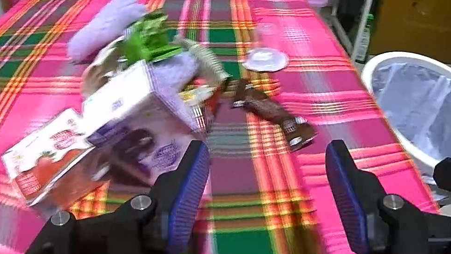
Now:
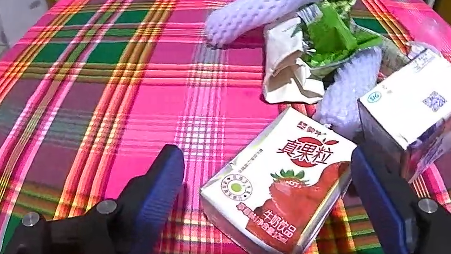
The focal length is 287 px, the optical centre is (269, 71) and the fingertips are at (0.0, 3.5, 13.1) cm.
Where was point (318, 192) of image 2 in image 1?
[57, 166]
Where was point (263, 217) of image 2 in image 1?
[25, 176]
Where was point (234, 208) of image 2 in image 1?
[14, 169]
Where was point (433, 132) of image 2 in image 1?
[111, 130]
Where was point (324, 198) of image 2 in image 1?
[59, 170]
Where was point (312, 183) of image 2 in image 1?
[56, 160]
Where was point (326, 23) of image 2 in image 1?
[133, 40]
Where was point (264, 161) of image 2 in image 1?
[39, 143]
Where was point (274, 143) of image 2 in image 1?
[48, 133]
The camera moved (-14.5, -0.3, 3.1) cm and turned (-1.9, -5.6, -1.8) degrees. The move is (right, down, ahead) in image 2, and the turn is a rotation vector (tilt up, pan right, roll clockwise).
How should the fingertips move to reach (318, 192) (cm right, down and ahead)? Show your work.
Same point in image 1: (57, 166)
Lens distortion: too large to triangulate
Depth ≈ 12.1 cm
Right of the camera ≈ 2.2 cm
Down from the camera ≈ 5.5 cm
Offset = (right, down, depth) - fingertips = (2.2, 5.5, 12.1) - (0.0, 3.5, 13.1) = (2.2, 2.0, -1.0) cm
Between the fingers? maybe
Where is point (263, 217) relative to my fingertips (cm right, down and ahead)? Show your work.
Same point in image 1: (25, 176)
Lens distortion: too large to triangulate
Depth ≈ 11.1 cm
Right of the camera ≈ -0.3 cm
Down from the camera ≈ 6.2 cm
Offset = (right, down, depth) - fingertips = (-0.3, 6.2, 11.1) - (0.0, 3.5, 13.1) = (-0.3, 2.7, -2.0) cm
Between the fingers? no
